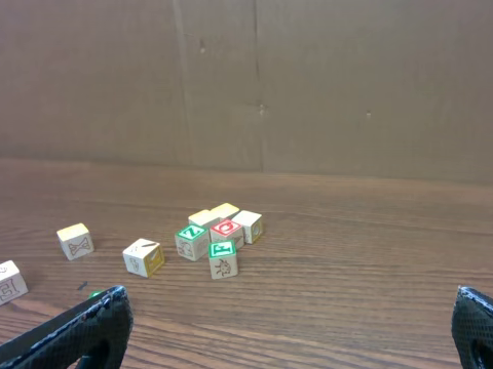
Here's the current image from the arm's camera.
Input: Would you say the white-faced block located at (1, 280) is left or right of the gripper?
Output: left
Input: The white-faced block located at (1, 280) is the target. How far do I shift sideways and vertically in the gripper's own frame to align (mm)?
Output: left by 299, then down by 162
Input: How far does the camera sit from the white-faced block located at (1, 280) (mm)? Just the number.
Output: 341
